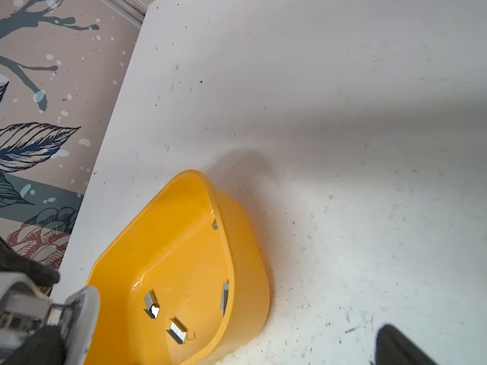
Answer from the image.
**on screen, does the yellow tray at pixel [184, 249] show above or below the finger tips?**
Above

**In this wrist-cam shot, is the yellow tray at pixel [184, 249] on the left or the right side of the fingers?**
Left

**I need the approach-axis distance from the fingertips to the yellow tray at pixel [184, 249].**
23.6 centimetres

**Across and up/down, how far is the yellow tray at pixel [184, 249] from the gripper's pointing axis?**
Left 3.8 centimetres, then down 17.6 centimetres

